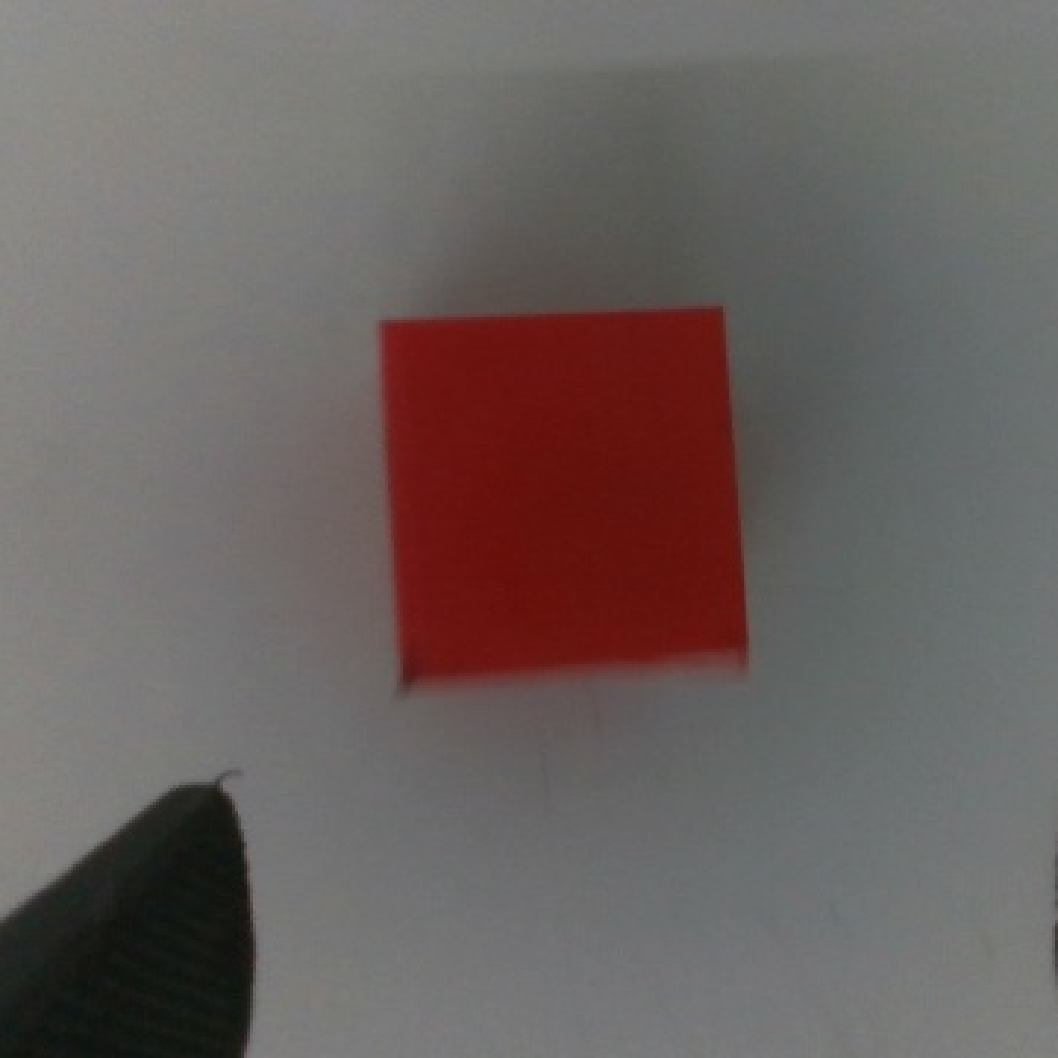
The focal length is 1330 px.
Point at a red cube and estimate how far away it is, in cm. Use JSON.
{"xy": [559, 412], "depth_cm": 18.5}
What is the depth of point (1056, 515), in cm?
24.8
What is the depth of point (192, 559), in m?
0.226
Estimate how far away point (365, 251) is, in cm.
23.1
